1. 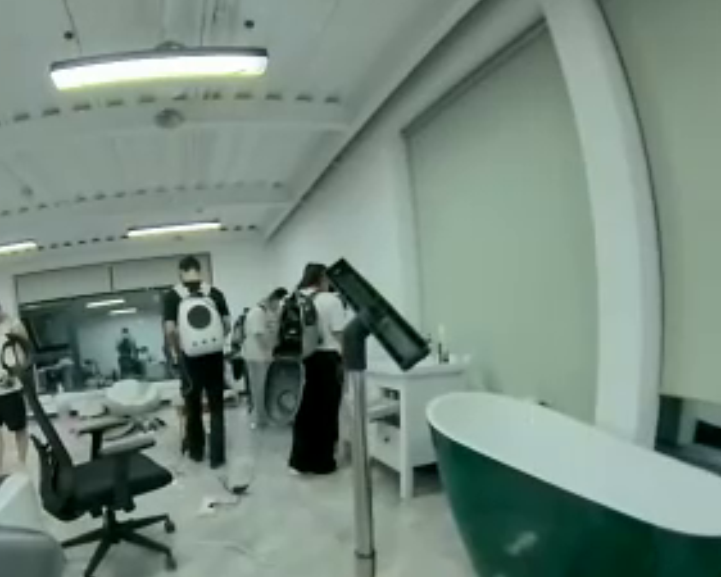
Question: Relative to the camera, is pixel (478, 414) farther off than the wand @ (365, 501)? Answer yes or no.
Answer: yes

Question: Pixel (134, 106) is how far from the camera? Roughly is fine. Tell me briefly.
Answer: The depth of pixel (134, 106) is 2.6 meters.

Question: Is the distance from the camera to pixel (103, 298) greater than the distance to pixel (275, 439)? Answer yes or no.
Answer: yes

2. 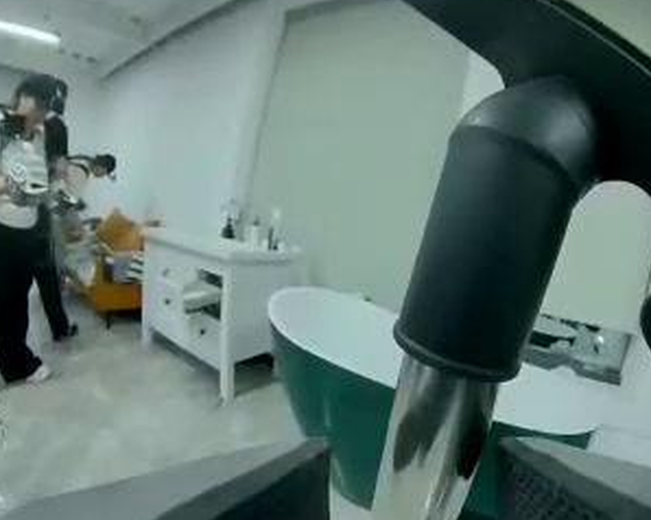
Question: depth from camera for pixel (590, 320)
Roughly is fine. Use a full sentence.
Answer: In this image, the depth of pixel (590, 320) is roughly 1.2 meters.

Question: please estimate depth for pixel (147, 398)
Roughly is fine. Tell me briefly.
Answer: The range from the camera to pixel (147, 398) is 1.6 meters.

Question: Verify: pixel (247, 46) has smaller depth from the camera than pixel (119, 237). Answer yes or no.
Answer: yes

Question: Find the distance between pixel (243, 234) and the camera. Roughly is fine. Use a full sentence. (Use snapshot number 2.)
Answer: As far as I can tell, pixel (243, 234) is 2.2 meters from the camera.

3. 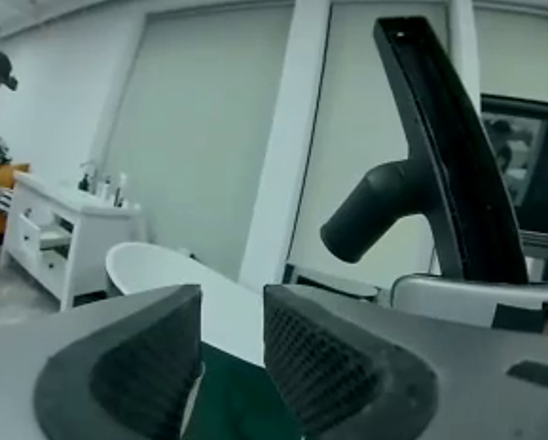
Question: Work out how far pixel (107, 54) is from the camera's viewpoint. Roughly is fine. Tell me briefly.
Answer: Pixel (107, 54) is at a depth of 2.1 meters.

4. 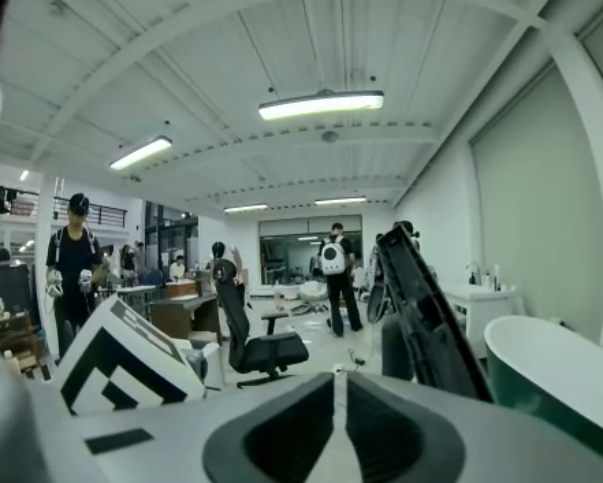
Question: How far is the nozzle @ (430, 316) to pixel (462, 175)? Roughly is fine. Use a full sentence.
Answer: Pixel (462, 175) lies at a distance from the nozzle @ (430, 316) of about 2.8 meters.

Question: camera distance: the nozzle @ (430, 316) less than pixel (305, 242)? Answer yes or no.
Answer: yes

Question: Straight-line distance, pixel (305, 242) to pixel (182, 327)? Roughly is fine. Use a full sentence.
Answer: Pixel (182, 327) lies at a distance from pixel (305, 242) of about 3.3 meters.

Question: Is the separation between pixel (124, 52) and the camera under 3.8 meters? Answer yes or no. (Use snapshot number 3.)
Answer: yes

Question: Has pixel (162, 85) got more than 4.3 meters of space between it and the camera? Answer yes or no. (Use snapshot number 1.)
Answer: no

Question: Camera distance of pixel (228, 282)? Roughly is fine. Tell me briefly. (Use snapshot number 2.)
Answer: The range from the camera to pixel (228, 282) is 1.6 meters.

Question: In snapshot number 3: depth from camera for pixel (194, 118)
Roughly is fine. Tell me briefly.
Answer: Pixel (194, 118) sits 2.0 meters from the camera.

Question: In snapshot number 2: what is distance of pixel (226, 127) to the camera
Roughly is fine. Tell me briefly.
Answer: The distance from the camera to pixel (226, 127) is 2.5 meters.

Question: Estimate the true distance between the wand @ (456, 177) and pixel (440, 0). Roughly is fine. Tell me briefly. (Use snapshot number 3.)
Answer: Straight-line distance, the wand @ (456, 177) to pixel (440, 0): 2.1 meters.

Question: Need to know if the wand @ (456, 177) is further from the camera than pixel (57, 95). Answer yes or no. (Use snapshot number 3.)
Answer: no

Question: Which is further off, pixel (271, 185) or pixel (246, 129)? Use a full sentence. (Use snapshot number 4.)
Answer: Of pixel (271, 185) and pixel (246, 129), the one with the larger depth is pixel (271, 185).

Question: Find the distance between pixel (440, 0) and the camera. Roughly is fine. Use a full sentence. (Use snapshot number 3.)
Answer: Relative to the camera, pixel (440, 0) sits at a depth of 1.4 meters.

